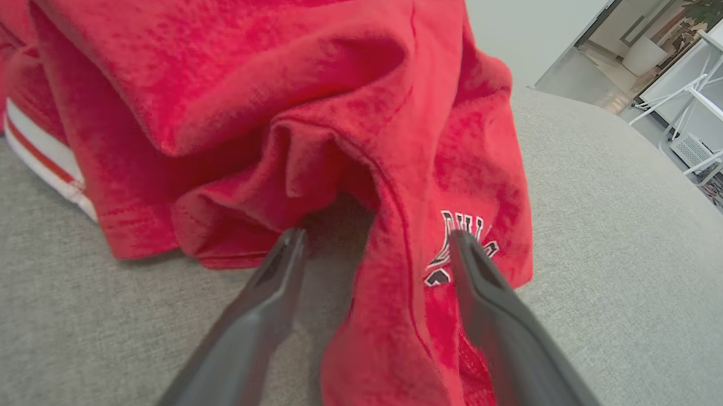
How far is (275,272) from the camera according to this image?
0.090 m

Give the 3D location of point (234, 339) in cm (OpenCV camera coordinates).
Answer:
(-2.4, 2.6, 6.9)

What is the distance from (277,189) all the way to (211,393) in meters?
0.063

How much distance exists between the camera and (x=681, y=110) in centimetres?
263.7

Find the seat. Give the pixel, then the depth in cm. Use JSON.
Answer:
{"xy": [630, 277], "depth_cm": 30.0}

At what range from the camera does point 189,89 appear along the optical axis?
0.349ft

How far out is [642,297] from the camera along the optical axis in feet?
0.945

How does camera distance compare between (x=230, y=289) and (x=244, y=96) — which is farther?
(x=230, y=289)

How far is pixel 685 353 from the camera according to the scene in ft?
0.883

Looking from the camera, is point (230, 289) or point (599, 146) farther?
point (599, 146)

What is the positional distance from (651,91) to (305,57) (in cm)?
391.8

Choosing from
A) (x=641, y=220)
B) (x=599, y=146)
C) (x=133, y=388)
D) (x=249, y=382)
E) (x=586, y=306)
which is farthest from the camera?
(x=599, y=146)

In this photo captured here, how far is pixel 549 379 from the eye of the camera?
0.064m

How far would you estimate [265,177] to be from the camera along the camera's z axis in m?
0.107

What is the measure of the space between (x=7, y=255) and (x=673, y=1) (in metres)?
5.074

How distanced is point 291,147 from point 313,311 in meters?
0.086

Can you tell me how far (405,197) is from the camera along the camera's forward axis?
0.093 m

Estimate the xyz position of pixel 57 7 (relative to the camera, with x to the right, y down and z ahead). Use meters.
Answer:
(-0.077, -0.050, 0.090)
